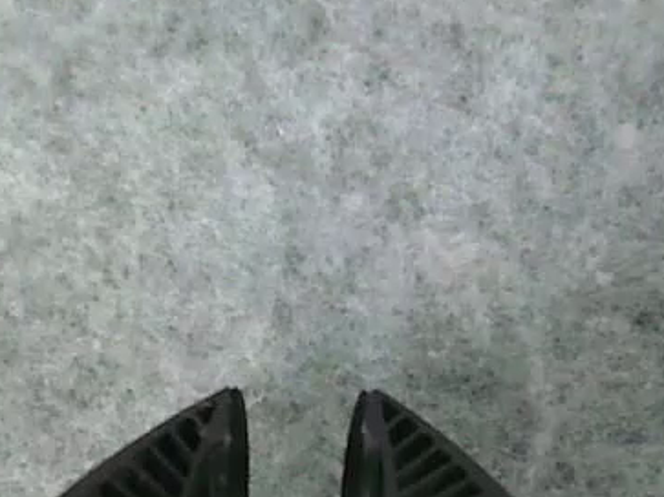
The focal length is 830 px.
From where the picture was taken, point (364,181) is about 0.142 meters away.
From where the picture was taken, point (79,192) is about 0.141 meters away.
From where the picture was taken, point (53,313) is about 0.138 meters away.
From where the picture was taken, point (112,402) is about 0.136 meters away.
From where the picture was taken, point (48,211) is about 0.140 meters away.
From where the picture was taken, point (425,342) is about 0.139 meters away.
